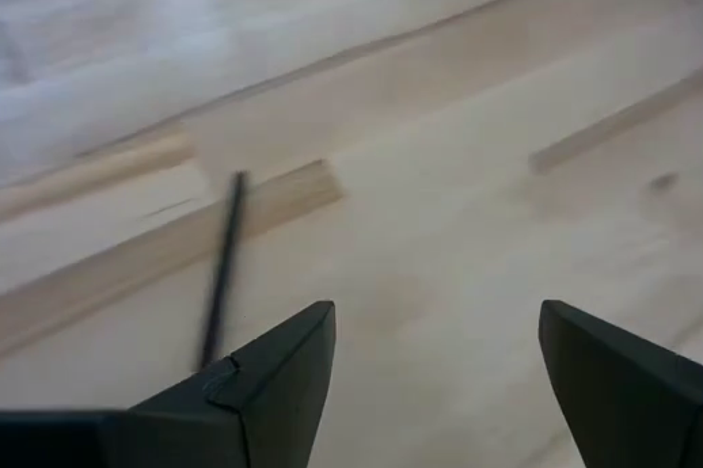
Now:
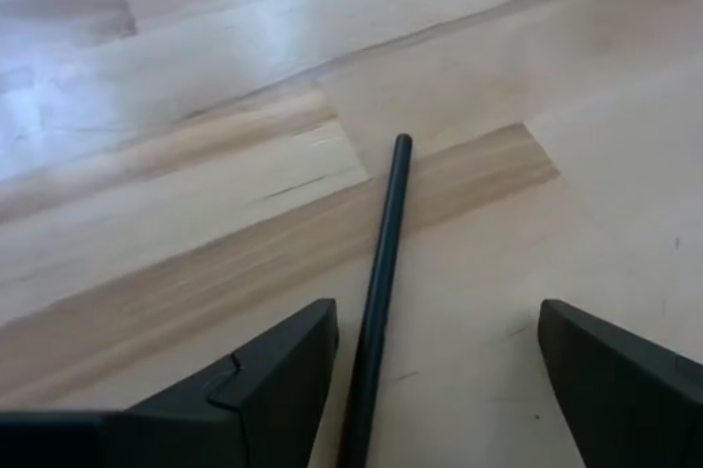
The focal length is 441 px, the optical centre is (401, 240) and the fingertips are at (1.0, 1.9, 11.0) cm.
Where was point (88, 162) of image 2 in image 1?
[2, 192]
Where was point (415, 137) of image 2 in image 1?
[251, 170]
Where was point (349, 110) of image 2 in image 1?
[204, 149]
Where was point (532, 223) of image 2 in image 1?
[325, 230]
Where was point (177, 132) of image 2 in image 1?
[73, 167]
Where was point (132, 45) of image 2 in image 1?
[28, 92]
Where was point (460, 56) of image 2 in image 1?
[286, 108]
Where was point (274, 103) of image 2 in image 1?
[147, 144]
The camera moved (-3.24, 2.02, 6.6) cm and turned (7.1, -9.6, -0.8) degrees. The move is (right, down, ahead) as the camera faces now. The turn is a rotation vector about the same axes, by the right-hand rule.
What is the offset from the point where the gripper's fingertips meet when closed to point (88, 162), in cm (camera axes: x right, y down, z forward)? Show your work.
In image 1: (2, 192)
Lens distortion: small
Corrected for the turn = (2, 192) rotated by (-7.1, 9.6, 0.8) degrees = (122, 245)
Shift in y = 245 - 162 = 83 px
Pixels from centre = 245 - 240 = 5 px
Depth = (focal length * move down - pixels from centre * move ahead) / shift = (441 * 2.02 - 5 * 6.6) / 83 = (890.82 - 33) / 83 = 857.82 / 83 = 10.3 cm
Right of the camera = (x - centre x) * depth / focal length = (88 - 401) * 10.3 / 441 = -7.3 cm
Down from the camera = (y - centre y) * depth / focal length = (162 - 240) * 10.3 / 441 = -1.8 cm
Offset = (right, down, depth) - fingertips = (-7.3, -1.8, 10.3) - (1.0, 1.9, 11.0) = (-8.3, -3.7, -0.7) cm
If I closed now, would that point be between the fingertips? no
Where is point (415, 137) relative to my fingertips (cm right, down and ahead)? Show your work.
In image 1: (251, 170)
Lens distortion: small
Corrected for the turn = (251, 170) rotated by (-7.1, 9.6, 0.8) degrees = (332, 226)
Shift in y = 226 - 137 = 89 px
Pixels from centre = 226 - 240 = -14 px
Depth = (focal length * move down - pixels from centre * move ahead) / shift = (441 * 2.02 - (-14) * 6.6) / 89 = (890.82 - (-92.4)) / 89 = 983.22 / 89 = 11.0 cm
Right of the camera = (x - centre x) * depth / focal length = (415 - 401) * 11.0 / 441 = 0.3 cm
Down from the camera = (y - centre y) * depth / focal length = (137 - 240) * 11.0 / 441 = -2.6 cm
Offset = (right, down, depth) - fingertips = (0.3, -2.6, 11.0) - (1.0, 1.9, 11.0) = (-0.7, -4.5, 0.0) cm
If I closed now, would that point be between the fingertips? no
